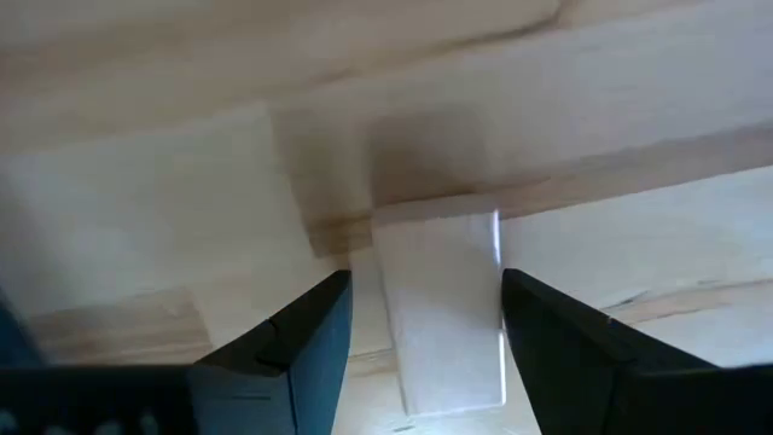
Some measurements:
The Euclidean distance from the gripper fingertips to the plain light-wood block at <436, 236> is 2.2 centimetres.
